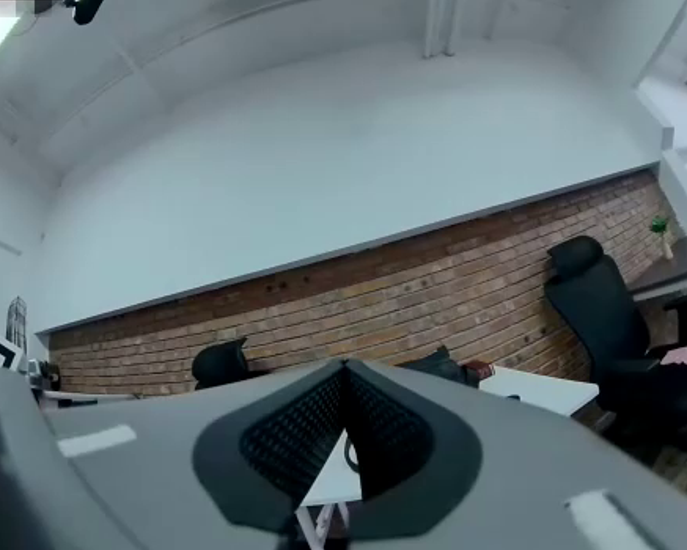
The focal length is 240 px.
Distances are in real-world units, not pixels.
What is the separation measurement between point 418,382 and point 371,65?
6.589ft

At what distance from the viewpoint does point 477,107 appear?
111.7 centimetres

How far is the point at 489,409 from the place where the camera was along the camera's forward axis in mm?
65

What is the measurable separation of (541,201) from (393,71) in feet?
4.289

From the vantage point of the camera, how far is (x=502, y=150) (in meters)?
1.022

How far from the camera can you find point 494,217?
1.084m

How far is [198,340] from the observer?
1.125 m

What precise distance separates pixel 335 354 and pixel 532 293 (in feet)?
3.206

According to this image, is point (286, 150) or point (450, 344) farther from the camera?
point (286, 150)

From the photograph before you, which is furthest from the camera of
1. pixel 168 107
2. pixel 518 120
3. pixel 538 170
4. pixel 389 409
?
pixel 168 107

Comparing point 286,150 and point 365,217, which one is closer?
point 365,217

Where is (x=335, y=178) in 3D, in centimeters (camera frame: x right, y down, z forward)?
(-4.0, -47.0, 109.0)

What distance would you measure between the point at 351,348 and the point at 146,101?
2413 millimetres

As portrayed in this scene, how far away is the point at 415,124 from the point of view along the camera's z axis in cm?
112.8

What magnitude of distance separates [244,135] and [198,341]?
3.991 feet

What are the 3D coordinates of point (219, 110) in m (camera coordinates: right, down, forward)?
(-0.910, -1.158, 1.351)

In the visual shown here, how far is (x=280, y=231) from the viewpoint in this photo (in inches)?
41.35

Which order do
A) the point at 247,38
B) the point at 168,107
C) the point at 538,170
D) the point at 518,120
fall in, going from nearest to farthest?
the point at 538,170 < the point at 518,120 < the point at 247,38 < the point at 168,107

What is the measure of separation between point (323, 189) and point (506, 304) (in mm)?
1032

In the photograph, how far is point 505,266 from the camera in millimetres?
1021

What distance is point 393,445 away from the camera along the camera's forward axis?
0.257ft

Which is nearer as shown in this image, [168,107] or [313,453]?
[313,453]

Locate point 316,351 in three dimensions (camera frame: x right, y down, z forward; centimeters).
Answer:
(-11.9, 34.3, 104.7)
